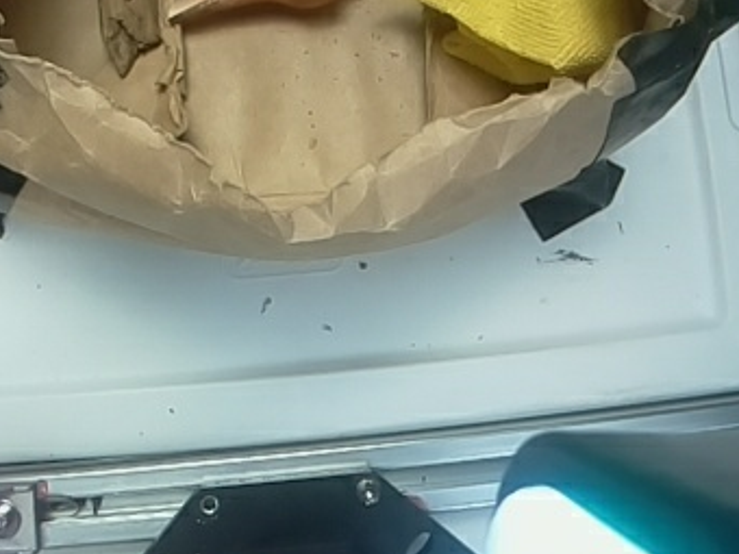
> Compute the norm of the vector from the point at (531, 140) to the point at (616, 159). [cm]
It comes to 14.2 centimeters.
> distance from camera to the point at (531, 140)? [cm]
Roughly 18.7 centimeters.
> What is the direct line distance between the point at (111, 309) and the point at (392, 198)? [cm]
About 14.2 centimeters.
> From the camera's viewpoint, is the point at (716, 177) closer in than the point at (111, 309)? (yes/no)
no
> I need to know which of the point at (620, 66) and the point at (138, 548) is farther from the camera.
The point at (138, 548) is more distant.
